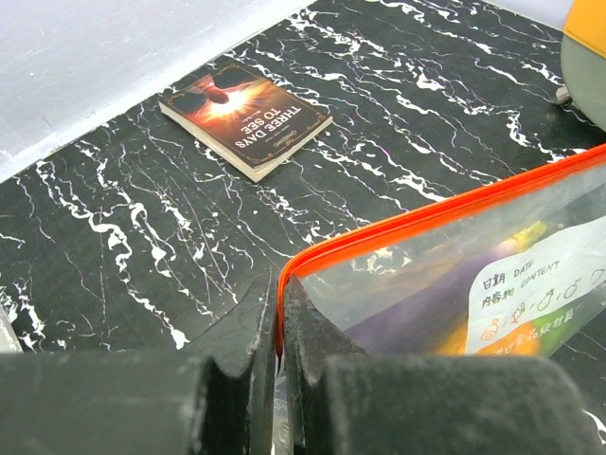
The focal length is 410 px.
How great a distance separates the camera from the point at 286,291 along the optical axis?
0.414 ft

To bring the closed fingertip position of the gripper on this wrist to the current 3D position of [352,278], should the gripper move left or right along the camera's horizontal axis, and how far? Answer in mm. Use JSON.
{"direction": "right", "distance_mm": 27}

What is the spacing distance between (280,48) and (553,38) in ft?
1.381

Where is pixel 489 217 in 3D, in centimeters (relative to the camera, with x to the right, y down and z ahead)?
(7.6, -0.4, 17.0)

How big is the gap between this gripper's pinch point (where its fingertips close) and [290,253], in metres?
0.305

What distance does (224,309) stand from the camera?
0.420m

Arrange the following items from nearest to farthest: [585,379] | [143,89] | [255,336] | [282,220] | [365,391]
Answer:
[365,391] < [255,336] < [585,379] < [282,220] < [143,89]

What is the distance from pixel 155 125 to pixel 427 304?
0.516 m

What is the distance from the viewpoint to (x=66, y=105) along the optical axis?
0.569 meters

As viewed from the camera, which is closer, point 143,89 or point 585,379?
point 585,379

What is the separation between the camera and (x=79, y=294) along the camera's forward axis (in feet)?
1.437

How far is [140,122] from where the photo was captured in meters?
0.588

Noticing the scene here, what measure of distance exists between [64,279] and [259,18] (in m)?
0.525

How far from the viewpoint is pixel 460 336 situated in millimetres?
201

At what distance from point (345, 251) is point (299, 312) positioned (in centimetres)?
4.8

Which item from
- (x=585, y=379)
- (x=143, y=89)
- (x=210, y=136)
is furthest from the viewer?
(x=143, y=89)

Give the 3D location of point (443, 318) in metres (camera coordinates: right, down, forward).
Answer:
(0.064, 0.041, 0.188)

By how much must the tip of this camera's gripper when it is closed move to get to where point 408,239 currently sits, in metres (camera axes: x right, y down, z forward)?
(0.048, -0.016, 0.008)

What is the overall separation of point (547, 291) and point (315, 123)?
0.396m

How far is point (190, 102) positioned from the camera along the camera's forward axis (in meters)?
0.585

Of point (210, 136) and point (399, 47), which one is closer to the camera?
point (210, 136)

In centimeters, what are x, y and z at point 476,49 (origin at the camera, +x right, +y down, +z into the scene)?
(26.6, -27.2, 63.6)

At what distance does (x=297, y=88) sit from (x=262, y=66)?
8.1cm

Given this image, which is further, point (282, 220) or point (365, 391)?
point (282, 220)

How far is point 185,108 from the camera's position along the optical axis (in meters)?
0.576

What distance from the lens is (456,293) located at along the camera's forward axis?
0.183 metres

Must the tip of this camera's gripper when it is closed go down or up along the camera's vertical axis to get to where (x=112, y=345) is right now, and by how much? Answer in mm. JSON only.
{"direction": "down", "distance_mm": 99}
